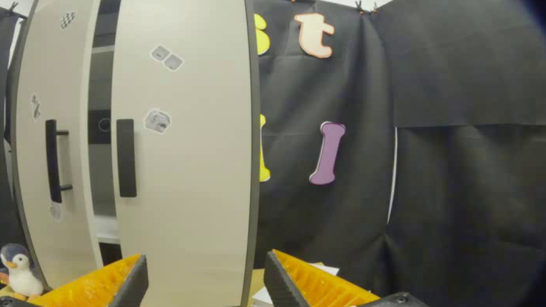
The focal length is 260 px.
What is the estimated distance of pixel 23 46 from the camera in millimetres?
268

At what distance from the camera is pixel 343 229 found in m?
1.078

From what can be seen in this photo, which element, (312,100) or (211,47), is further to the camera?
(312,100)

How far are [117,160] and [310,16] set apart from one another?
1.097 m

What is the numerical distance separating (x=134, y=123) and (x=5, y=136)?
3.233 feet

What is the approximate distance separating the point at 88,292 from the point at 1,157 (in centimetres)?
120.3

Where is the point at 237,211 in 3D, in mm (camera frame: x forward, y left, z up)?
(438, 60, -119)

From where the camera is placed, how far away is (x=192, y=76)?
381 millimetres

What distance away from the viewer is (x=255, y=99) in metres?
0.436

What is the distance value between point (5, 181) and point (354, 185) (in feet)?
5.205

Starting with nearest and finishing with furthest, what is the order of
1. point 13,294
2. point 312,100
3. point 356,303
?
1. point 356,303
2. point 13,294
3. point 312,100

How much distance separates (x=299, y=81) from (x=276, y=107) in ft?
0.546

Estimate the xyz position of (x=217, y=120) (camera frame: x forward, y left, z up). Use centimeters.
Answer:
(40.6, 9.1, 6.3)

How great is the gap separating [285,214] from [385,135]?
0.599m

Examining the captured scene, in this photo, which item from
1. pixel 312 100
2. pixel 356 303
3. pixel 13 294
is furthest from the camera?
pixel 312 100

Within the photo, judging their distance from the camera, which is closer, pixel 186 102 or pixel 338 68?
pixel 186 102

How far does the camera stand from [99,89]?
57.7 centimetres

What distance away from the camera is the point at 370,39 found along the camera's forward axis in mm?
1050

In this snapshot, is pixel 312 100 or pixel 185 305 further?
pixel 312 100

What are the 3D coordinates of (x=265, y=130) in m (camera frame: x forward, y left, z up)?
(0.992, 0.026, 0.103)

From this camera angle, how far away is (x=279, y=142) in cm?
100.3

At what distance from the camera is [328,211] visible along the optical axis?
106.0cm

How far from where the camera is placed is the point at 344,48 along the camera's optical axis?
3.404ft
